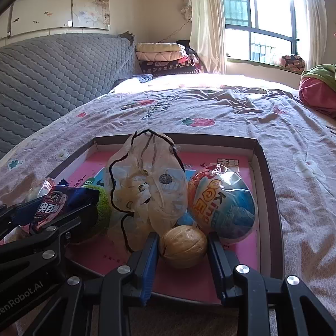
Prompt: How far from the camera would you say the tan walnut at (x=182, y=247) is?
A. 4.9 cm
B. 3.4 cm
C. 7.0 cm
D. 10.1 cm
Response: D

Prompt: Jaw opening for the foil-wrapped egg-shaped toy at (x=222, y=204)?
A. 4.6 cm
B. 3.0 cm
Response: A

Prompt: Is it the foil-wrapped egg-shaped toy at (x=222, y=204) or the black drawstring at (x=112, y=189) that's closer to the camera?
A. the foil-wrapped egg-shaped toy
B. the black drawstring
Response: A

